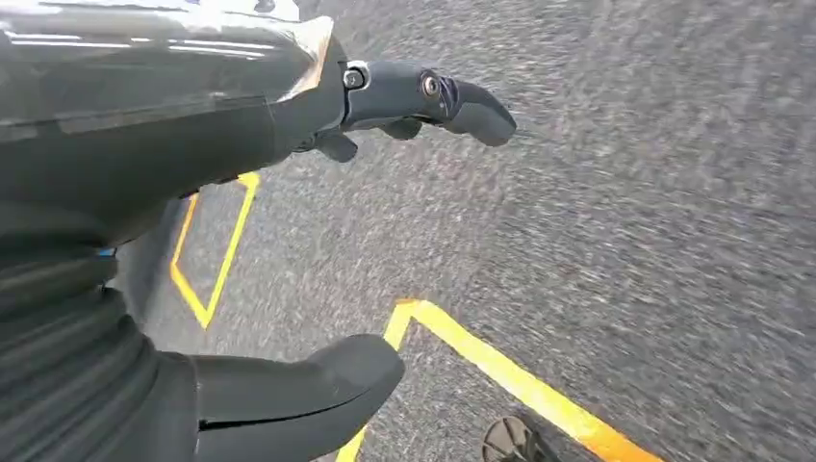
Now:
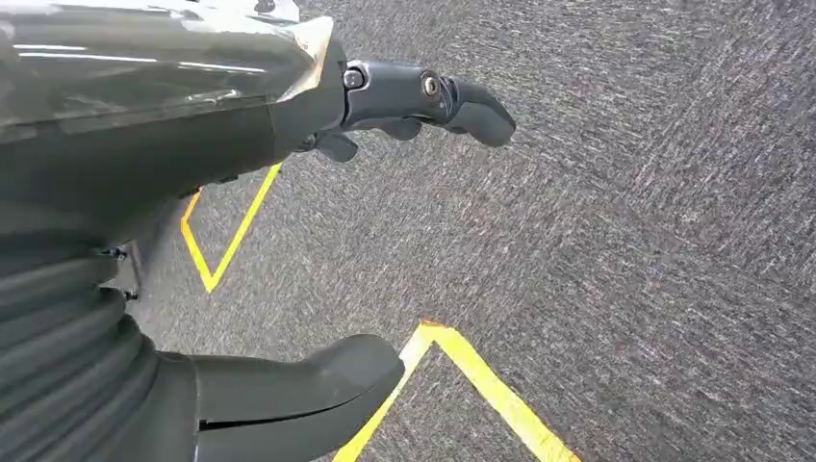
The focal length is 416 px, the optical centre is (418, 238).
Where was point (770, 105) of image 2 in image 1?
out of view
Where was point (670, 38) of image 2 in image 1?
out of view
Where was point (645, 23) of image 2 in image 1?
out of view
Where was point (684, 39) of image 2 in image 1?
out of view
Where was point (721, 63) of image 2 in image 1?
out of view
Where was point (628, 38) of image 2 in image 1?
out of view
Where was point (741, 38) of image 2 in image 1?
out of view
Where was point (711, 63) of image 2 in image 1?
out of view
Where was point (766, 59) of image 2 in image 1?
out of view
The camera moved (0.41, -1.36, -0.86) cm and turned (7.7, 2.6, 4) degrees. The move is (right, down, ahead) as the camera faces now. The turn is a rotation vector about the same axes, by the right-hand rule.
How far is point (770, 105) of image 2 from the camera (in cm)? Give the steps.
Match in image 1: out of view, so can't triangulate
Depth ≈ 30.2 cm
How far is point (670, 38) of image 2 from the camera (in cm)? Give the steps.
Match in image 1: out of view, so can't triangulate
Depth ≈ 34.9 cm
